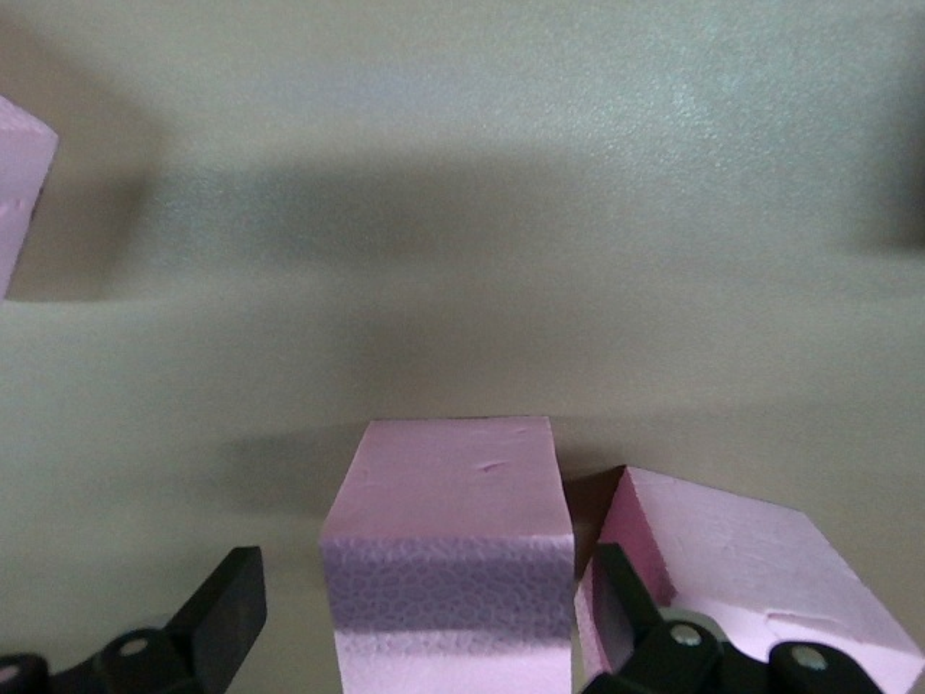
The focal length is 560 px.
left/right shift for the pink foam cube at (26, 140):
left by 4.5 in
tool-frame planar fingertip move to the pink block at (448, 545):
right by 0.3 in, up by 0.7 in
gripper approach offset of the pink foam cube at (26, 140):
0.4 in
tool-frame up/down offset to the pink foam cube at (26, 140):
up by 4.7 in
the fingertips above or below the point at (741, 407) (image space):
below
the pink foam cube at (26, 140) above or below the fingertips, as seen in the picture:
above
